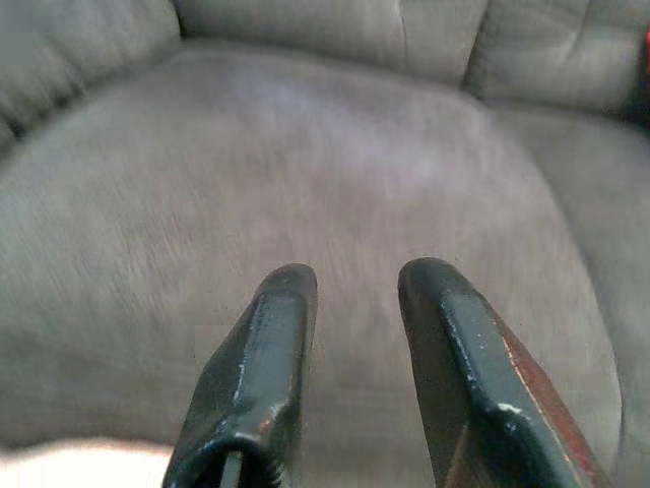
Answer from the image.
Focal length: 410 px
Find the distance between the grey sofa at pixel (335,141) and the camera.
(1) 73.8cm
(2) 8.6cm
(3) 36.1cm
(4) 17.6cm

3

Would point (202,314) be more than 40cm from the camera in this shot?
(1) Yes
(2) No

2

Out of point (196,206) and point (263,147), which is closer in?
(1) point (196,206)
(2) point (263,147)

1

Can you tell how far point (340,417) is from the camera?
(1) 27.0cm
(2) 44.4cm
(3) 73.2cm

1

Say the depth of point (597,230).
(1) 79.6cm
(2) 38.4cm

2

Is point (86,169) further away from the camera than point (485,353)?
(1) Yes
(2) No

1

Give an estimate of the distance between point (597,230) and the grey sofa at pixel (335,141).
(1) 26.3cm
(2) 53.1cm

1

